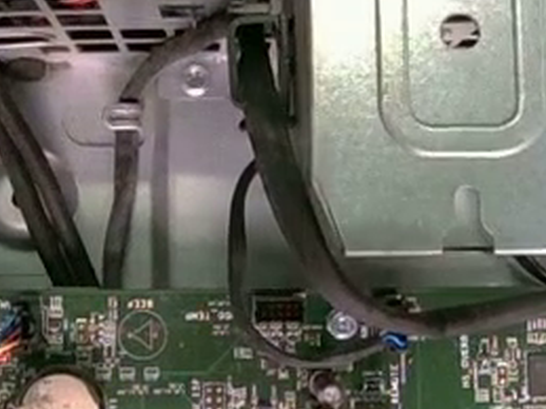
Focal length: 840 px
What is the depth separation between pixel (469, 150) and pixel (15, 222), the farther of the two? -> Looks like 9 cm.
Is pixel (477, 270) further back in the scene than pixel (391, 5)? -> Yes
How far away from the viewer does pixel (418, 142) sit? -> 13 cm.
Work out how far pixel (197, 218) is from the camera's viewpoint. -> It's about 23 cm away.
